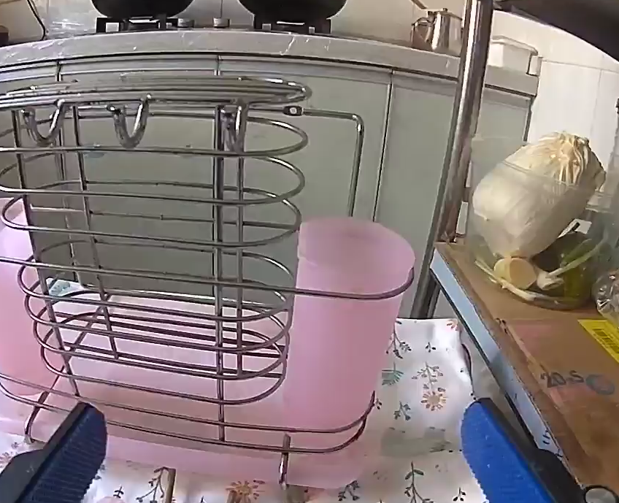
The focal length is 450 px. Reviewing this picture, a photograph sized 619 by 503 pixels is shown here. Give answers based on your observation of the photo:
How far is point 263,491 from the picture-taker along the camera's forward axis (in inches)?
10.36

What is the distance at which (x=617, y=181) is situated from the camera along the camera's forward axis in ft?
1.685

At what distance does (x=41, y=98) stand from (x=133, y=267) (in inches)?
41.23

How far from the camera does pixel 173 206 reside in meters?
1.074

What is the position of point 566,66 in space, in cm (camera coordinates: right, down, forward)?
(60.1, -43.7, 86.0)

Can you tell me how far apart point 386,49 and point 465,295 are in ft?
2.199

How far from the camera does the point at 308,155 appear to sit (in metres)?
1.044

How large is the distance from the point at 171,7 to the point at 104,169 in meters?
0.517

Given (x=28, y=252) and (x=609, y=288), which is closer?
(x=28, y=252)

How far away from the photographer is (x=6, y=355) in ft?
0.785

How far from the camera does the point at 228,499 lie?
248 mm

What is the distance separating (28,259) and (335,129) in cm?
87.2

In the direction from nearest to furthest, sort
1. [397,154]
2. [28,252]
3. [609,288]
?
[28,252] < [609,288] < [397,154]

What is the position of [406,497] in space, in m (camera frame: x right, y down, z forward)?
(0.068, 0.165, 0.267)

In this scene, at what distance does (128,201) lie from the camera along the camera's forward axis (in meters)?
1.053

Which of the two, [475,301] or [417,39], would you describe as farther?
[417,39]

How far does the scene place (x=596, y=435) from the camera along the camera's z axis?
0.284 m

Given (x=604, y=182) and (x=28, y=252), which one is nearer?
(x=28, y=252)

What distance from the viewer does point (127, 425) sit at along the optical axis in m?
0.253

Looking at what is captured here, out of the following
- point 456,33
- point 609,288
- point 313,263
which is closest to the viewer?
point 313,263

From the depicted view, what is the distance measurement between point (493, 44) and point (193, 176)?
2.752ft

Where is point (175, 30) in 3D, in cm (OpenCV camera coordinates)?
(-29.3, -50.2, 89.3)

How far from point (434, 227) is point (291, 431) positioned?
1.520 feet
